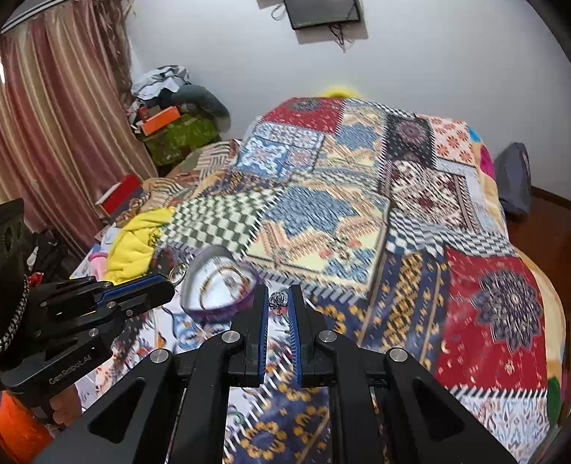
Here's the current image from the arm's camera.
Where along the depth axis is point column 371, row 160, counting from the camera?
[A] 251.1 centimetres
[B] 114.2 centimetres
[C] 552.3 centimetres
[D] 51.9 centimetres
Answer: [D]
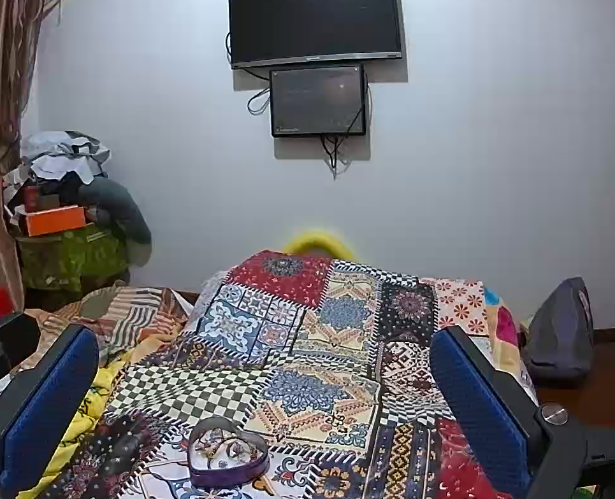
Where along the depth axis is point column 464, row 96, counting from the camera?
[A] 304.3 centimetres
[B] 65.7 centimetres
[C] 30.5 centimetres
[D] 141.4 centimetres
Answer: [D]
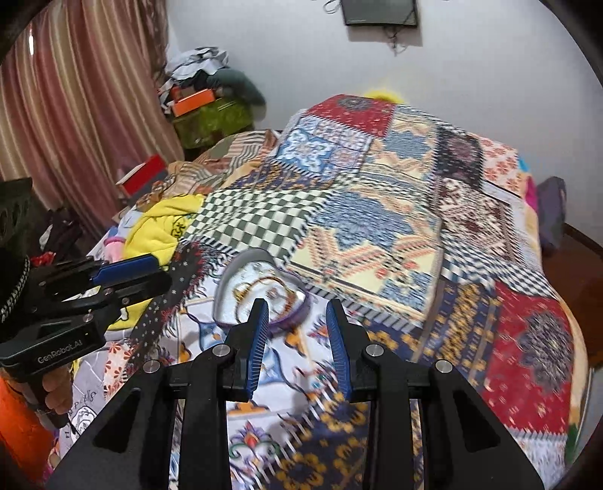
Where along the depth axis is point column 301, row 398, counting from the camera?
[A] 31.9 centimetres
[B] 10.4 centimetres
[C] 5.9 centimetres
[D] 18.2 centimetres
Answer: [D]
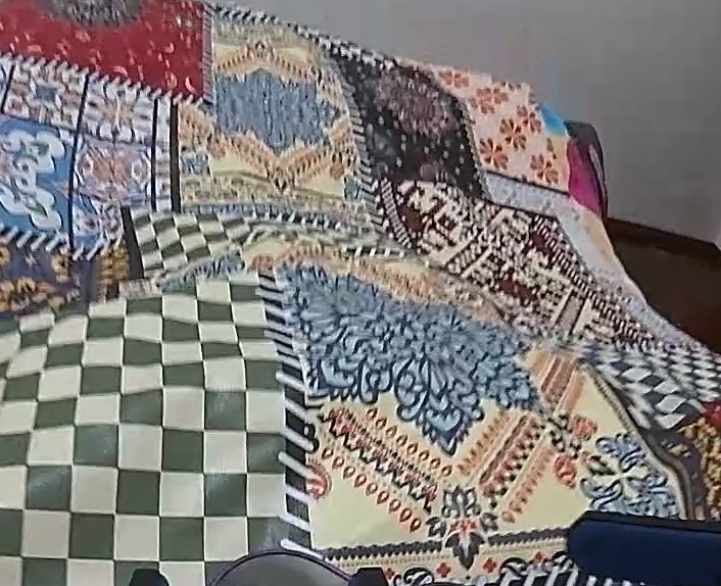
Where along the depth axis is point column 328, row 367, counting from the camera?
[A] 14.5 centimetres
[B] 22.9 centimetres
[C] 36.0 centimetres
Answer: [B]
